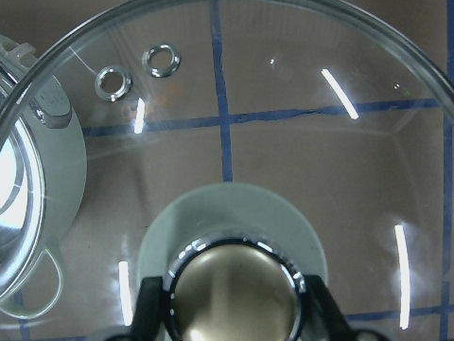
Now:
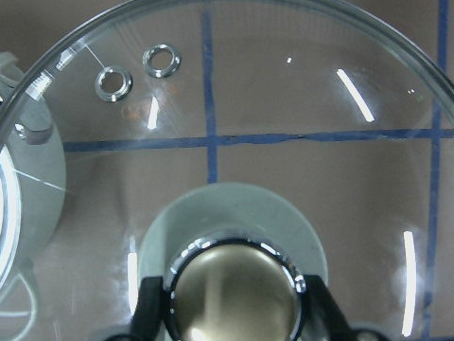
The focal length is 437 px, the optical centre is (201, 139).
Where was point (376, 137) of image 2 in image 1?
[386, 111]
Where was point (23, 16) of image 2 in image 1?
[39, 10]
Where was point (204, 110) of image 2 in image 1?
[215, 91]
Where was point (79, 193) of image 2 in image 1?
[100, 176]
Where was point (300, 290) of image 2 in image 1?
moved
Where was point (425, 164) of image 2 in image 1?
[436, 135]
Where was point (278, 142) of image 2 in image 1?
[289, 120]
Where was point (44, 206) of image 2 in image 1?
[67, 186]
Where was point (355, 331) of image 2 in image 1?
on the gripper
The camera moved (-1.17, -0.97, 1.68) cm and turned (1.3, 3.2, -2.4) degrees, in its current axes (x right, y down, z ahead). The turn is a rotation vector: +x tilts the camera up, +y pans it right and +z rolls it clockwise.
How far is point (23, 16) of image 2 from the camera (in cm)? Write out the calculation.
Same point in image 1: (39, 10)
Lens distortion: small
With the camera's turn undone = (39, 10) rotated by (-1.3, -3.2, 2.4) degrees = (17, 11)
Shift in x = 17 - 23 = -6 px, too small to triangulate
Estimated depth: about 41.2 cm
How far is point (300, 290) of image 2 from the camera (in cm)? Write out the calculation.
Same point in image 1: it moved, so can't triangulate
Estimated depth: about 13.8 cm
